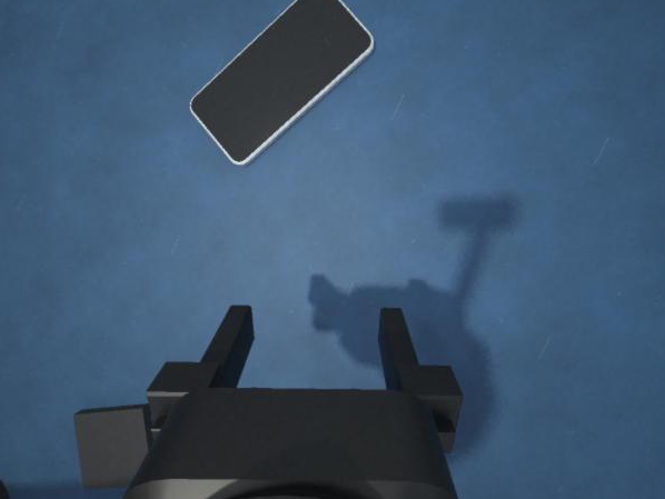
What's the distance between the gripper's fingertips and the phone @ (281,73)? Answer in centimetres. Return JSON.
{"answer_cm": 21.6}
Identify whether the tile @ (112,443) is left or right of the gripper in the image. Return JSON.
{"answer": "left"}
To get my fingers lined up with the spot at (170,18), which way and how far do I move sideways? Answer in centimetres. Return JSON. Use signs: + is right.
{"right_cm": -14.1}
